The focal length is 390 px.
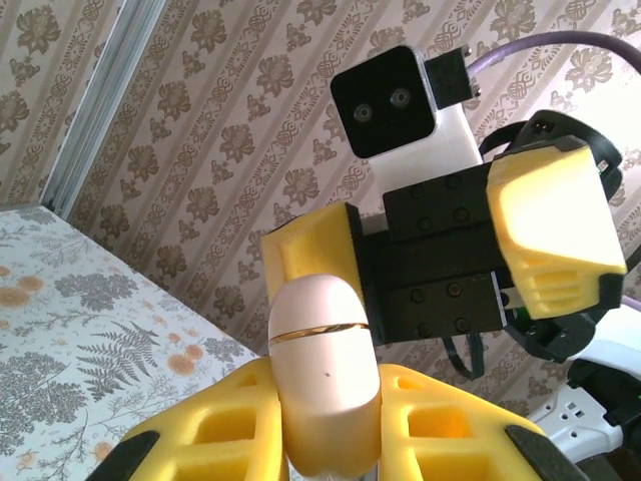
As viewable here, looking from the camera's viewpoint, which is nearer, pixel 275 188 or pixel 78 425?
pixel 78 425

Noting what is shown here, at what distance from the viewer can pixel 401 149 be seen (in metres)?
0.179

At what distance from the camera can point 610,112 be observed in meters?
0.605

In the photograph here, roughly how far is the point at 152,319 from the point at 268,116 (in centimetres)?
39.5

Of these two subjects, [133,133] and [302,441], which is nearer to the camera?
[302,441]

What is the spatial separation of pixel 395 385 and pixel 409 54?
14.2 cm

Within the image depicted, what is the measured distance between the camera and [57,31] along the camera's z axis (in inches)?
22.96

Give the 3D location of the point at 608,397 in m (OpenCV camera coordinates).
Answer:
(0.299, 0.164, 0.406)

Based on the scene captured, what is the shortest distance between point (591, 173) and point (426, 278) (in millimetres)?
85

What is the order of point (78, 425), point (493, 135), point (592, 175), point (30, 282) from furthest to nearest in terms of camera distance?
point (30, 282), point (78, 425), point (493, 135), point (592, 175)

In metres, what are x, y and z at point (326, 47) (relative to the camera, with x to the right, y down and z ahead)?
(0.003, -0.326, 0.654)

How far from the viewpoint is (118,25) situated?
66.7cm

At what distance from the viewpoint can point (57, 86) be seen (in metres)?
0.641

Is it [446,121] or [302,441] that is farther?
[446,121]

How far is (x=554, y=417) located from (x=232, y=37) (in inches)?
28.58

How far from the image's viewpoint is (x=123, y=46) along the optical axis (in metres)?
0.684

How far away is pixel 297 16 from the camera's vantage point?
0.651m

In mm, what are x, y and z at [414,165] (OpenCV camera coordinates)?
(41, -34, 178)

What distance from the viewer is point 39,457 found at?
375 millimetres

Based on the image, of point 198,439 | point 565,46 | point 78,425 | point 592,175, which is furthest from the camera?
point 565,46

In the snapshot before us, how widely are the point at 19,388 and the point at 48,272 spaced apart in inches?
8.72

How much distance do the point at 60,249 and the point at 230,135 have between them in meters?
0.346

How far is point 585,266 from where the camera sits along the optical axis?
0.307 ft
